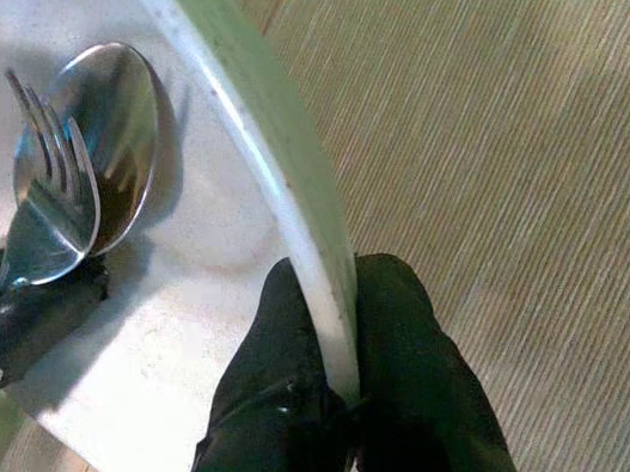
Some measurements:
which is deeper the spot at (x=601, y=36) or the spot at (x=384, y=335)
The spot at (x=601, y=36)
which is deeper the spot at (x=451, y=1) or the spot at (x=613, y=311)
The spot at (x=451, y=1)
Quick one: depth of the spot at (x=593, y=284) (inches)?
4.7 inches
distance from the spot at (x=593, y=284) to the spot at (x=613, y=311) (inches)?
0.3 inches
